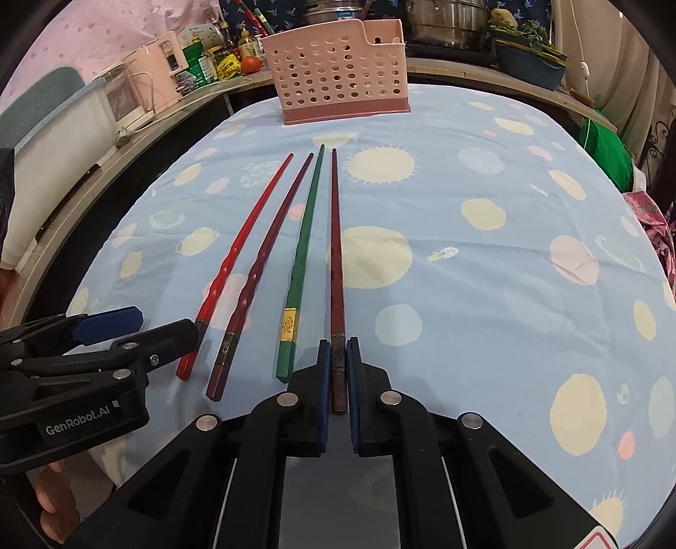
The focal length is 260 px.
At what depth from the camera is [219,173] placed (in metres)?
0.268

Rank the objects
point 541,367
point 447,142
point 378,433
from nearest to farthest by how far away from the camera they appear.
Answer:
point 378,433, point 541,367, point 447,142

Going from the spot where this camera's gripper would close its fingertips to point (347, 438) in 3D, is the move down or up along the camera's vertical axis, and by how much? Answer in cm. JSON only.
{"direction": "down", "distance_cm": 3.3}

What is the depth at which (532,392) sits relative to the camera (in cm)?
9.5

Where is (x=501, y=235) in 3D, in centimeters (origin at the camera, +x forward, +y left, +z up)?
(15.1, -11.0, 3.3)

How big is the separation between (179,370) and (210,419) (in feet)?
0.302

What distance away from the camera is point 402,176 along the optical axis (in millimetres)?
202

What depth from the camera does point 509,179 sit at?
18.4cm

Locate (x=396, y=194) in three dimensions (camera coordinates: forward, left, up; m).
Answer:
(0.190, -0.044, 0.069)

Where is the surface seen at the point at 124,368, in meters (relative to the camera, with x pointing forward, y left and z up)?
(0.074, 0.086, -0.034)

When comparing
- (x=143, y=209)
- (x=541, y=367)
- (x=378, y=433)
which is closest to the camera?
(x=378, y=433)

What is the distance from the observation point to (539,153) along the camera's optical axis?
0.209 metres

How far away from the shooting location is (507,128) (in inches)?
9.81

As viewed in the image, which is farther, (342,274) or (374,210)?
(374,210)

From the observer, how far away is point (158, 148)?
46.3 centimetres

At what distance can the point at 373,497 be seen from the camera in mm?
85

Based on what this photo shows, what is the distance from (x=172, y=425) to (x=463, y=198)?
0.251m

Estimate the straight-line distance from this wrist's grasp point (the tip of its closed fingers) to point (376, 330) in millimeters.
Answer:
22

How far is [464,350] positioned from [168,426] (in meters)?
0.171

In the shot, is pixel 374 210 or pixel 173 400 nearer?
pixel 173 400

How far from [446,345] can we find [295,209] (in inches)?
5.79

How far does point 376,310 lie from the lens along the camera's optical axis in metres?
0.138

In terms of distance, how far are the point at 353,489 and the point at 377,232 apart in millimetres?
149

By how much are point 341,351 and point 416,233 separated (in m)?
0.092

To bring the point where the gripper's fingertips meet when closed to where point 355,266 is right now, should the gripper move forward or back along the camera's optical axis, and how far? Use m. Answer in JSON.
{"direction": "forward", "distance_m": 0.028}

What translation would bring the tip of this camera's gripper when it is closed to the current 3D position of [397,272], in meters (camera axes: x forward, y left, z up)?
(0.020, -0.033, 0.043)

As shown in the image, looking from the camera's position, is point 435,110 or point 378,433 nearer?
point 378,433
